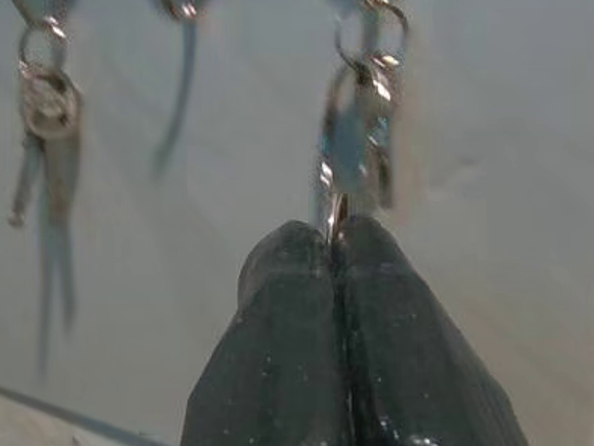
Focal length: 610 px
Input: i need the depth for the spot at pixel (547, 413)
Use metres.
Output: 0.174 m.
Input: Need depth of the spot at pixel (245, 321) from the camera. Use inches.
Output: 2.8 in.
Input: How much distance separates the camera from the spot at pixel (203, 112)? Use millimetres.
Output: 201 mm.
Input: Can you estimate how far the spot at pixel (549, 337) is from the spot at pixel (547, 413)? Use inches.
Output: 0.9 in.
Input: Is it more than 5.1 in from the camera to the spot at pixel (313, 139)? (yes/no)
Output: Yes.
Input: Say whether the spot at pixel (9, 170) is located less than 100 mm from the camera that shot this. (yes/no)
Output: No.
